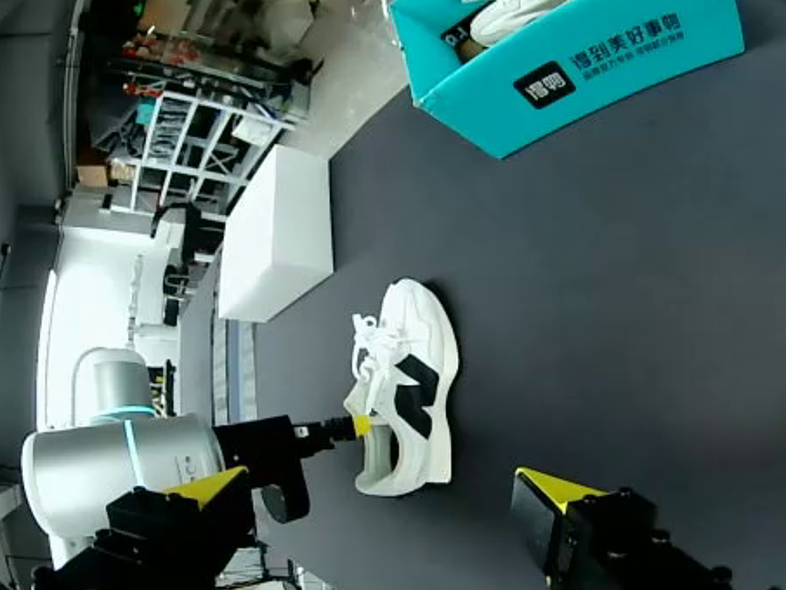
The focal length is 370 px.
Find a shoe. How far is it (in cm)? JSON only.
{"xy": [405, 349], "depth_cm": 46.1}
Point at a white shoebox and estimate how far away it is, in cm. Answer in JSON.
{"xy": [278, 252], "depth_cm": 64.8}
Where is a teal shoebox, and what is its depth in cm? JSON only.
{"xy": [483, 92], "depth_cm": 31.0}
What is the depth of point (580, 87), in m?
0.28
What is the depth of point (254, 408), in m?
1.05
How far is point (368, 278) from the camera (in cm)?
63.8
